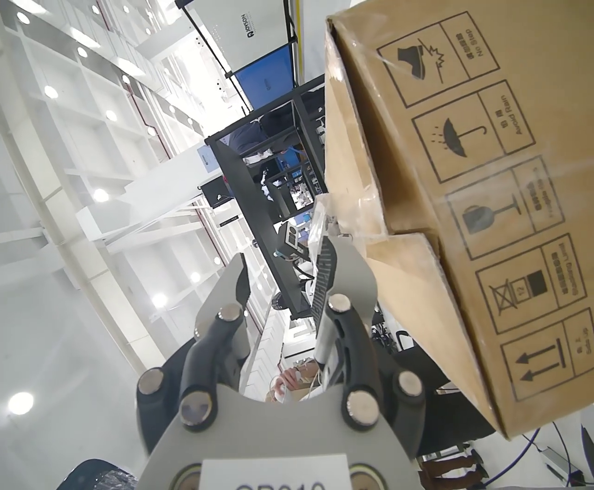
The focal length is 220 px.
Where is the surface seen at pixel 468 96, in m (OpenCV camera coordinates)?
(0.081, -0.066, 0.098)

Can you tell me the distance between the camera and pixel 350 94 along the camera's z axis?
0.372 ft

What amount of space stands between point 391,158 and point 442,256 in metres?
0.06

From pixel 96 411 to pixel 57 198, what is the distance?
9.203 ft

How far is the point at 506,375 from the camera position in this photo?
10.2 centimetres

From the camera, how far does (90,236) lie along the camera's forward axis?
10.154 ft

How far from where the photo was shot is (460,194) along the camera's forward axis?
0.331ft

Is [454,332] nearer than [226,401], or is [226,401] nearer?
[226,401]

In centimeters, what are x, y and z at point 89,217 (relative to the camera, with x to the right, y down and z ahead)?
(-284.8, -30.7, 299.0)

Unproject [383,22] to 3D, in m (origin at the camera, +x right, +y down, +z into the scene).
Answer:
(0.043, -0.105, 0.101)

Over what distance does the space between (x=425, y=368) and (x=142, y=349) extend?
12.877ft

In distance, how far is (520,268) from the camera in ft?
0.32

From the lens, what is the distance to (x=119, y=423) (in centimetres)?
268.0

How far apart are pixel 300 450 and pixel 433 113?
13.6 centimetres

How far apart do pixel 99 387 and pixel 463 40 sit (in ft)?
13.78

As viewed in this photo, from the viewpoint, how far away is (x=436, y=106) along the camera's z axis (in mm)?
100

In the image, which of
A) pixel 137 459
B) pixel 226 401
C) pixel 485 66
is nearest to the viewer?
pixel 226 401

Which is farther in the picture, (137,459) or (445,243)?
(137,459)

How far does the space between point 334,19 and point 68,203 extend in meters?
4.17

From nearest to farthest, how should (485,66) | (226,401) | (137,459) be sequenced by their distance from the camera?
(226,401)
(485,66)
(137,459)

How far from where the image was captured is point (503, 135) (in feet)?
0.32

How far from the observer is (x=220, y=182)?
11.859ft

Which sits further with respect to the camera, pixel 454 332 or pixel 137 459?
pixel 137 459
